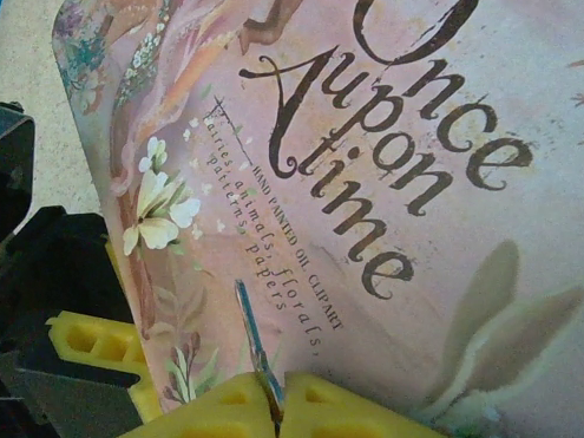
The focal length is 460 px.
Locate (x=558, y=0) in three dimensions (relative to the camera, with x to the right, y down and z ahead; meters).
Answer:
(0.046, -0.037, 0.081)

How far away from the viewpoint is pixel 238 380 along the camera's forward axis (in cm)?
8.6

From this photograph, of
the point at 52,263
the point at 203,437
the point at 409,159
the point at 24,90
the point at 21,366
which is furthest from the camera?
the point at 24,90

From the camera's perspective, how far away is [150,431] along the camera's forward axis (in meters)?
0.068

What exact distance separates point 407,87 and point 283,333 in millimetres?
58

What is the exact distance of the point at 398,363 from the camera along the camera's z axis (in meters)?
0.086

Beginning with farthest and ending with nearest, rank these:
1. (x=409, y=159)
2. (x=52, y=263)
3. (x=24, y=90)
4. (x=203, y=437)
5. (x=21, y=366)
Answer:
1. (x=24, y=90)
2. (x=52, y=263)
3. (x=21, y=366)
4. (x=409, y=159)
5. (x=203, y=437)

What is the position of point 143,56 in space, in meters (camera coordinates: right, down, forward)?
(-0.050, -0.055, 0.154)

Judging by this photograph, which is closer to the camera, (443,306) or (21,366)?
(443,306)

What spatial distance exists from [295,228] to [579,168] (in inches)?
2.18

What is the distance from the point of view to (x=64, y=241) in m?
0.185

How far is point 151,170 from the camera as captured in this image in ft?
0.462

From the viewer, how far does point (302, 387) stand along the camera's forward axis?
0.083 metres

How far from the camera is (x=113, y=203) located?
5.87 inches

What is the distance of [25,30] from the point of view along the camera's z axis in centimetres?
44.9

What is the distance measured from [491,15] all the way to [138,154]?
106mm

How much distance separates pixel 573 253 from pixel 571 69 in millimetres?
30

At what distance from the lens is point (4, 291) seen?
15.6cm

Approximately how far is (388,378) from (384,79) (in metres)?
0.060

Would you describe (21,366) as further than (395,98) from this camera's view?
Yes

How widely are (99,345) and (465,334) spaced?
0.375 feet

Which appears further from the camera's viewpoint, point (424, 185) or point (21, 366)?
point (21, 366)

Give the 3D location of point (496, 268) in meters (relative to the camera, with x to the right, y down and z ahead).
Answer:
(0.035, 0.008, 0.079)
